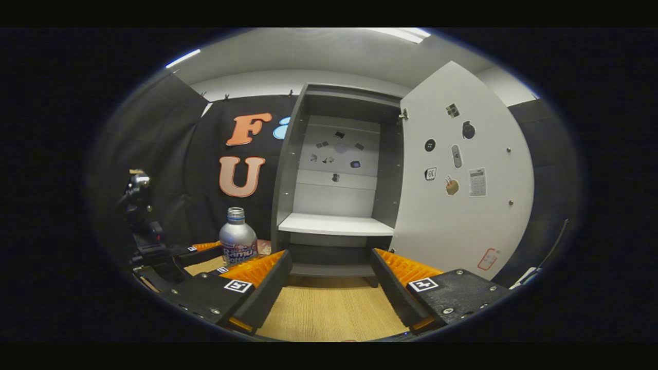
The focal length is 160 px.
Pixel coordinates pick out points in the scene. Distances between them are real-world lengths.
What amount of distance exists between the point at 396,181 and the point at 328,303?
1.820 feet

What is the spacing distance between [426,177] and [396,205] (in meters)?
0.193

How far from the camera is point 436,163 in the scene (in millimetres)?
303

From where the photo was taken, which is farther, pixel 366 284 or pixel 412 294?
pixel 366 284

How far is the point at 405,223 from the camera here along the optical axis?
428 millimetres

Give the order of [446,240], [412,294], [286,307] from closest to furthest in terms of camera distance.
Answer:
[412,294]
[446,240]
[286,307]

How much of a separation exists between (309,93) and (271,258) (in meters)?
0.600

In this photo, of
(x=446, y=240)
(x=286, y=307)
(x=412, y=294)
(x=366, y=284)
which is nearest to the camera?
(x=412, y=294)

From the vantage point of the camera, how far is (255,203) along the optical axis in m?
0.853

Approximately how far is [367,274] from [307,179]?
1.789ft

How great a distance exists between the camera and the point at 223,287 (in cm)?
5.8

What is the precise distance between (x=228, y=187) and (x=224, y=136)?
0.374 meters

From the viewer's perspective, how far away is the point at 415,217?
384mm

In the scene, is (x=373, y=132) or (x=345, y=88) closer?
(x=345, y=88)

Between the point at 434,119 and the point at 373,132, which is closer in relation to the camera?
the point at 434,119

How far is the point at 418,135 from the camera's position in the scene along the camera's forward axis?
1.225 ft

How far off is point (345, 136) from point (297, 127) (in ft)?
1.096

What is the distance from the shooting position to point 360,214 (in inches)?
29.93

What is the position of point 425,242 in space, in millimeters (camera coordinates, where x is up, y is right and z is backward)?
(-129, 244, -320)

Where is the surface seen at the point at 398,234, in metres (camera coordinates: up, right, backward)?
(-0.137, 0.225, -0.455)

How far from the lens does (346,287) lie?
51.7 centimetres

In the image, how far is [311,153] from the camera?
2.337ft

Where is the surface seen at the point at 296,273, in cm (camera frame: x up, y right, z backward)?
(-32.3, -12.3, -50.4)
